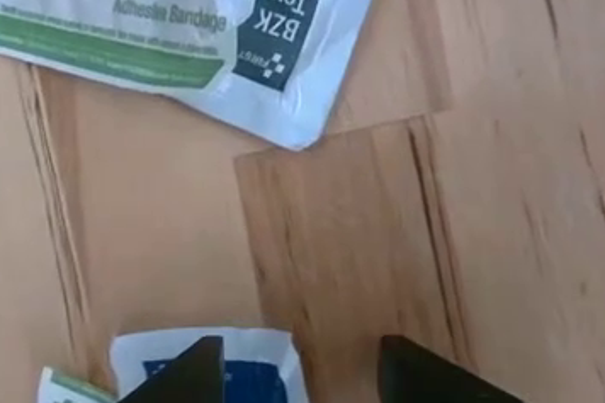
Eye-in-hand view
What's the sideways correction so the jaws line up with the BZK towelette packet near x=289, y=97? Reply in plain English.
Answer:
For the BZK towelette packet near x=289, y=97: 4 millimeters to the left.
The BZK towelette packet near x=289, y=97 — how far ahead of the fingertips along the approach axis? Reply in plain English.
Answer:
Around 13 millimeters forward.
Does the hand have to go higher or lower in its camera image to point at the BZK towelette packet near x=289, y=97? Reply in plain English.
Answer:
Direction: up.
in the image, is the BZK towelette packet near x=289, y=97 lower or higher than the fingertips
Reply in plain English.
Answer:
In the image, the BZK towelette packet near x=289, y=97 appears higher than the fingertips.
